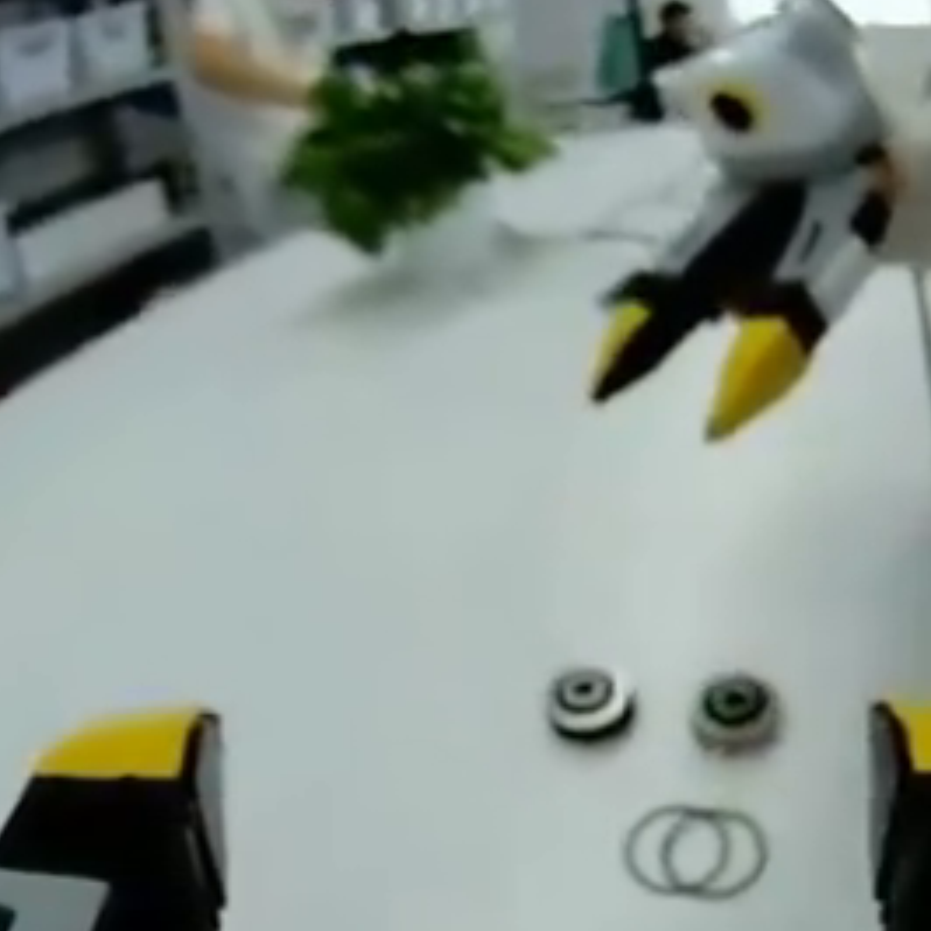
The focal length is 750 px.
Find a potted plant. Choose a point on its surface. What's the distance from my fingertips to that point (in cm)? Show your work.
Where the fingertips would meet: pixel (551, 717), depth ≈ 11.6 cm
Potted plant: pixel (397, 148), depth ≈ 88.5 cm
Forward = object depth - fingertip depth = 88.5 - 11.6 = 76.9 cm
Right of the fingertips ≈ -16.9 cm
Down from the fingertips ≈ -33.1 cm
Straight-line distance = √(forward² + right² + down²) = √(76.9² + (-16.9)² + (-33.1)²) = 85.4 cm
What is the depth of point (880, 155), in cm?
29.7
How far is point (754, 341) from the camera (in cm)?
27.7
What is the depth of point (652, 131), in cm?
193.2
